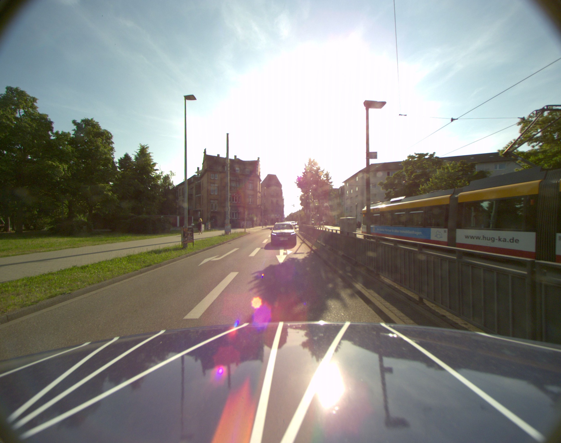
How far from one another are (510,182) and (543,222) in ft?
6.23

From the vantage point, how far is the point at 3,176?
15.3 m

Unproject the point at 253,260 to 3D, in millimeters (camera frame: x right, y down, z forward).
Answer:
(-1244, 1650, 8733)

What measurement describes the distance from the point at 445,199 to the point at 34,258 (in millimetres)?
18985

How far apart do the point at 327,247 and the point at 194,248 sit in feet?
26.0

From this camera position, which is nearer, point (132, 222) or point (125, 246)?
point (125, 246)

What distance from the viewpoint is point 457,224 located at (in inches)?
372

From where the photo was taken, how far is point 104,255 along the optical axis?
9.18 meters

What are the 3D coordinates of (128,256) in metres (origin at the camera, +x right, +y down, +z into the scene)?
(-6.31, 1.35, 8.09)

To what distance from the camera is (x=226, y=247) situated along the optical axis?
13708 mm

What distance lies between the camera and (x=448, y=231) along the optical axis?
32.6 ft

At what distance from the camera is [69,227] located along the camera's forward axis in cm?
1721

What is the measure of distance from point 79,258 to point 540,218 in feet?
56.0

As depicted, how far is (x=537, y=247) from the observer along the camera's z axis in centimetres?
645

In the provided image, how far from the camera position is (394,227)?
583 inches

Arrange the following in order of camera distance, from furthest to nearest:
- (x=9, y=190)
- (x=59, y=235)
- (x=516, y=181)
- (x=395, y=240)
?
(x=9, y=190) > (x=59, y=235) > (x=395, y=240) > (x=516, y=181)

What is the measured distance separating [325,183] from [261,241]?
7.09 metres

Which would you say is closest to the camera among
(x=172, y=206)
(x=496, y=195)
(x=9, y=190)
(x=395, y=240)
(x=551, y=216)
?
(x=551, y=216)

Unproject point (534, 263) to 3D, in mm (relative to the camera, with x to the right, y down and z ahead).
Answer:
(8356, 1316, 6523)

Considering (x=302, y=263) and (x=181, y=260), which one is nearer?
(x=302, y=263)

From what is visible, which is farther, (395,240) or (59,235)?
(59,235)

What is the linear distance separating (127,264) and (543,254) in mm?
14188

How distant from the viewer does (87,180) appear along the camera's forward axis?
854 inches
